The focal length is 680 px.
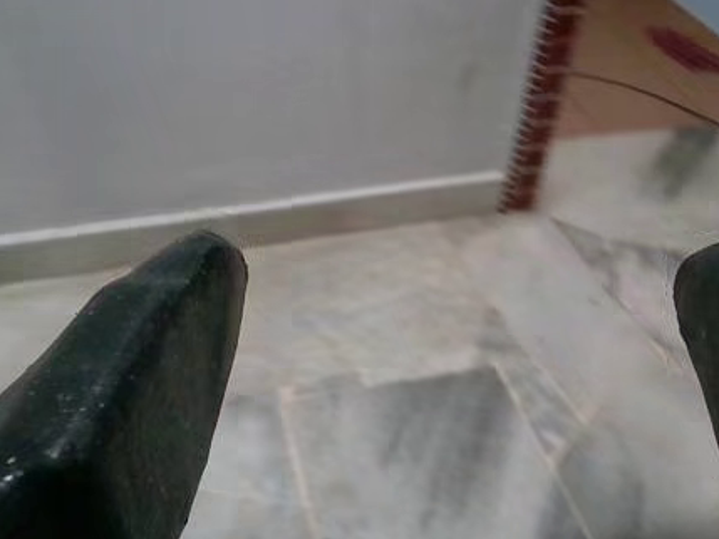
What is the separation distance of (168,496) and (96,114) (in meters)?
0.948

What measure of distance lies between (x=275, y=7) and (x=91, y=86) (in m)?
0.265

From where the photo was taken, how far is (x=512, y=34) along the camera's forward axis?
0.980 meters

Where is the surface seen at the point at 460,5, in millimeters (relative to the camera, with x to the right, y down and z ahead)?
(141, -375, 935)

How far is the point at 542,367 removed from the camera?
0.979 m

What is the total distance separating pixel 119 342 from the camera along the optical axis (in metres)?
0.068

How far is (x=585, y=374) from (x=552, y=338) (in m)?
0.073

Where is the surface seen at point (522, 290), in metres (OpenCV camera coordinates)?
(0.258, 0.032, 1.081)

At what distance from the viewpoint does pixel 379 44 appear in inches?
37.58

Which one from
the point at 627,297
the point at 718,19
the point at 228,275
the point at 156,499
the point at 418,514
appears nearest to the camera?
the point at 156,499

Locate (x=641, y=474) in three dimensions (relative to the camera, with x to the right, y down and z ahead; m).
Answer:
(0.361, 0.263, 0.872)

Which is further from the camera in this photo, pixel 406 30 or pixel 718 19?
pixel 406 30

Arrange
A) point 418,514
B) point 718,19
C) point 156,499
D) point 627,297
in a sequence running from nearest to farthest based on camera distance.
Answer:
point 156,499
point 718,19
point 418,514
point 627,297

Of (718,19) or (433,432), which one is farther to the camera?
(433,432)

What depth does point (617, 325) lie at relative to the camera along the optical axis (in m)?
1.034

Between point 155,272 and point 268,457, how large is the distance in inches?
33.33

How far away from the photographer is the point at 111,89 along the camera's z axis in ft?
2.988

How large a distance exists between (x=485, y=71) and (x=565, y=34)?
130 millimetres

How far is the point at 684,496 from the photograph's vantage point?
854mm

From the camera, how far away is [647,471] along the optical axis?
87.5 cm

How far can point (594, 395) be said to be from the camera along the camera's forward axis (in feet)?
3.109

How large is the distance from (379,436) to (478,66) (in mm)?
561

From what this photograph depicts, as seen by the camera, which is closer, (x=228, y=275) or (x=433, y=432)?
(x=228, y=275)
